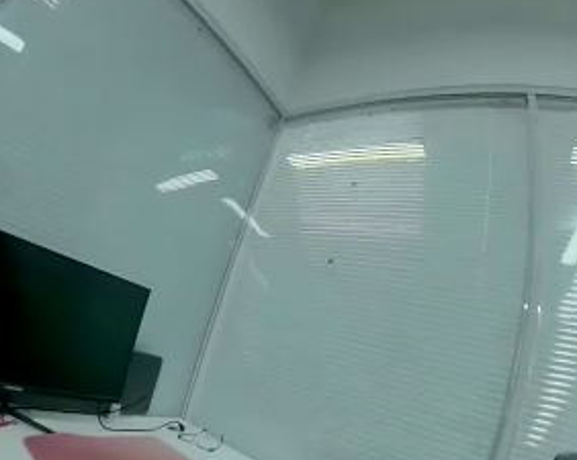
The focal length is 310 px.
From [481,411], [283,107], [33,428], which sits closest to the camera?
[33,428]

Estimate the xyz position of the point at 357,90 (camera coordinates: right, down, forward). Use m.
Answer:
(0.349, -0.725, 1.636)

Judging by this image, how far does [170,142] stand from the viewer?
118.8cm

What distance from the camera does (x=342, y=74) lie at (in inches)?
69.31

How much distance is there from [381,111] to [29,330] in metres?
1.59

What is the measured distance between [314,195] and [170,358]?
928mm

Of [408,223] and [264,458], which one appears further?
[408,223]

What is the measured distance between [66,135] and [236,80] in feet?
2.83

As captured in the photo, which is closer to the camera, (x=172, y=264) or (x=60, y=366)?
(x=60, y=366)

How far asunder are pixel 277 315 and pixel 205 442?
0.56 meters

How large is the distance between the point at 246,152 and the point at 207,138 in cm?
24.5

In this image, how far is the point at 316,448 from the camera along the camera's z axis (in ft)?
2.76

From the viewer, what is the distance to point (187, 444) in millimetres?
827

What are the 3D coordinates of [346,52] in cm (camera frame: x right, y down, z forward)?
(34.5, -107.2, 186.0)

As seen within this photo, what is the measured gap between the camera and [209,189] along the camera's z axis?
4.420ft

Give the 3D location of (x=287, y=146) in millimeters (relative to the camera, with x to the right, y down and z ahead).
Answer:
(-3, -433, 1659)

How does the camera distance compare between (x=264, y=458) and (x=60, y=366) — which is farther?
(x=264, y=458)

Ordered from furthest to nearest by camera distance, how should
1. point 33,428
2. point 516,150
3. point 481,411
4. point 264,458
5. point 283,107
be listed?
point 283,107
point 516,150
point 264,458
point 481,411
point 33,428

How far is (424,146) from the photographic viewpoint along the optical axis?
1.28m

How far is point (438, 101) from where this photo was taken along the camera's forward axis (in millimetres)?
1368

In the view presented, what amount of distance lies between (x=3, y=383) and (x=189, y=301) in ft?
2.54

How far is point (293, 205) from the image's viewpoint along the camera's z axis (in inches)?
56.20

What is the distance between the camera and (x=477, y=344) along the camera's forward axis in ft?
2.68
